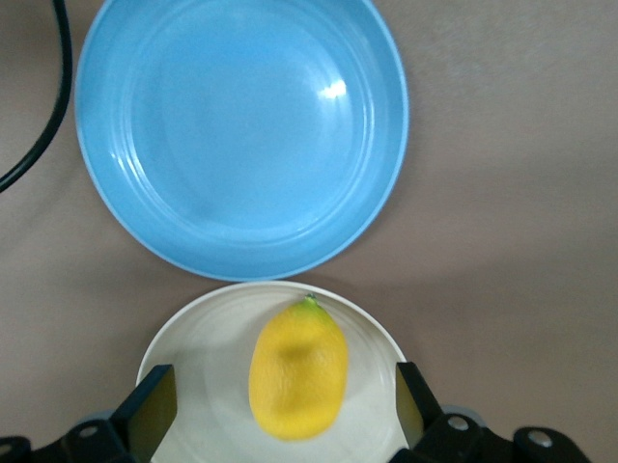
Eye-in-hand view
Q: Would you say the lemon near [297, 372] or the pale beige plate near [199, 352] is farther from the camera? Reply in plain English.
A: The pale beige plate is more distant.
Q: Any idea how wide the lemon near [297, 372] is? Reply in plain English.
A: It's about 5.9 cm across.
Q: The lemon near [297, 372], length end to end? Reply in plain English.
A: 8.5 cm or so.
